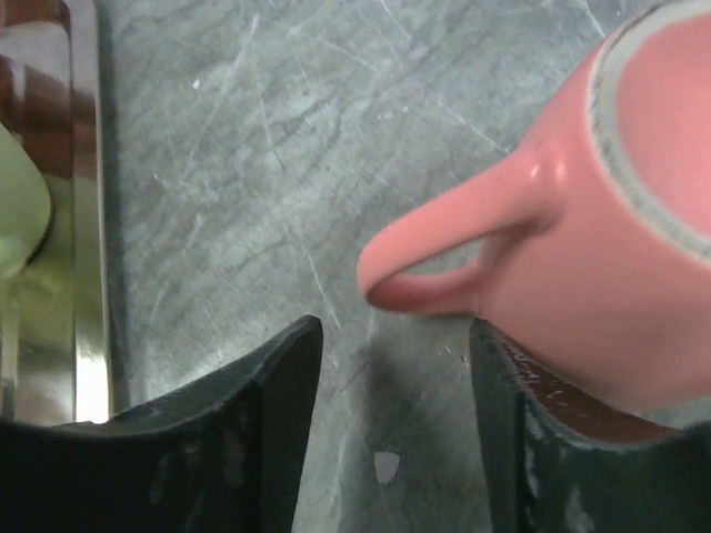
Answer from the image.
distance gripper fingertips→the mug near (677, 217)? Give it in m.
It's 0.091 m.
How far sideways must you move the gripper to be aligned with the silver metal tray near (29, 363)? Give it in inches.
5.3 in left.
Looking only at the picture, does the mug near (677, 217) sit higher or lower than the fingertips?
The mug near (677, 217) is higher in the picture.
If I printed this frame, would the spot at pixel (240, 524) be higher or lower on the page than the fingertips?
The spot at pixel (240, 524) is lower in the frame.
